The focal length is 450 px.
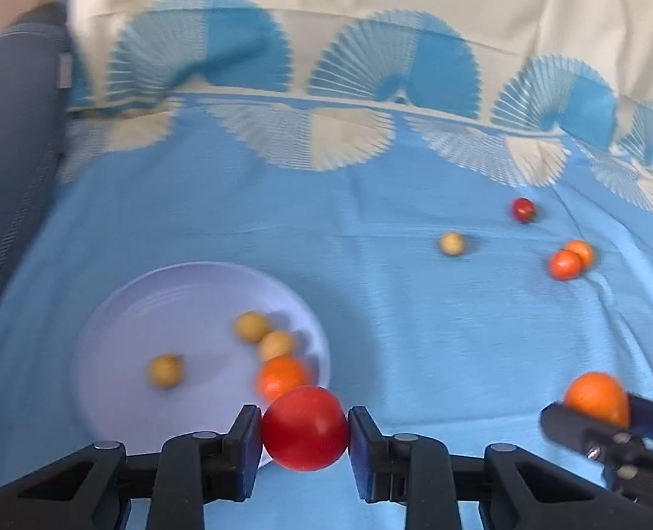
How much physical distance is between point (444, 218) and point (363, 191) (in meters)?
0.099

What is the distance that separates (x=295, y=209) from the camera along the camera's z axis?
47.3 cm

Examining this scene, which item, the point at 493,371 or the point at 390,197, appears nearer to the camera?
the point at 493,371

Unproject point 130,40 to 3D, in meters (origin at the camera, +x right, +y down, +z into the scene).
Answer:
(-0.247, -0.297, 0.486)

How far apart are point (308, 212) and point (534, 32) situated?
1.597 ft

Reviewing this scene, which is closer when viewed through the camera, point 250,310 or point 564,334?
point 250,310

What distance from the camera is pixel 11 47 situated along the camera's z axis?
42.6 centimetres

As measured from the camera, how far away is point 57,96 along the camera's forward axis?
1.545 feet

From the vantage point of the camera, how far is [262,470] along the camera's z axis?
0.288 meters

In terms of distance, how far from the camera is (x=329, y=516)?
0.892 ft

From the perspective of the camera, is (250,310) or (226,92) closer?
(250,310)

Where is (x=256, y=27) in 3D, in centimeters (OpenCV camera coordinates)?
(-8.9, -31.8, 53.1)

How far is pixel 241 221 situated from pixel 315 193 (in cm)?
9.2

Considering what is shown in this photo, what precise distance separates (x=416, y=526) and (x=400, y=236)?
419 mm

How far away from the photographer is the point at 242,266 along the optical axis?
381 millimetres

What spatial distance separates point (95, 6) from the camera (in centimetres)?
45.2

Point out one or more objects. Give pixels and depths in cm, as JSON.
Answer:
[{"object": "round red tomato", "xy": [305, 427], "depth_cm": 13.3}, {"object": "pale lilac round plate", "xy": [122, 322], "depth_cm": 33.9}]

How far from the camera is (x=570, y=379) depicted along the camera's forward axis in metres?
0.371
